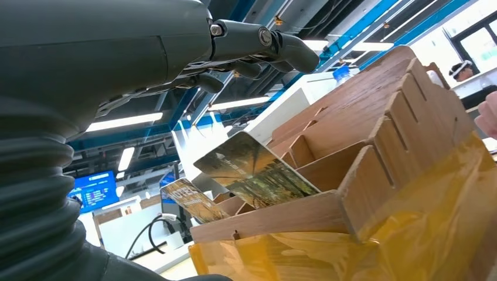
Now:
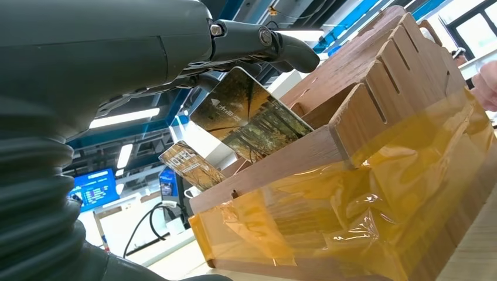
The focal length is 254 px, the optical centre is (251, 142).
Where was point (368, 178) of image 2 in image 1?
[376, 253]
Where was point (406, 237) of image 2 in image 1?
out of view
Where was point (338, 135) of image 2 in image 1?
[345, 209]
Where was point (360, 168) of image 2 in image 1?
[366, 243]
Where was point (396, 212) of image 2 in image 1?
out of view
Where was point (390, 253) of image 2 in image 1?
out of view
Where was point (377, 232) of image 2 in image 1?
out of view
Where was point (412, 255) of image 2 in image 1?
out of view
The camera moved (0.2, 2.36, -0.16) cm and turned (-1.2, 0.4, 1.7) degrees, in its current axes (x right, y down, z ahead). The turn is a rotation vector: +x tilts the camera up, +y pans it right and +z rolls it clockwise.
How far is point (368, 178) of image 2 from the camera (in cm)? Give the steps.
Match in image 1: (376, 253)
Lens distortion: small
With the camera's turn undone = (376, 253) rotated by (1.2, -0.4, -1.7) degrees = (376, 243)
Disparity in y = 243 - 178 = 65 px
Pixels from centre = 243 - 142 = 101 px
Depth = (focal length * move down - pixels from centre * move ahead) / disparity = (254 * 2.36 - 101 * (-0.16)) / 65 = (599.44 - (-16.16)) / 65 = 615.6 / 65 = 9.5 cm
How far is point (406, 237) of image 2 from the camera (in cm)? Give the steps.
Match in image 1: out of view, so can't triangulate
Depth by eye ~ 9.1 cm
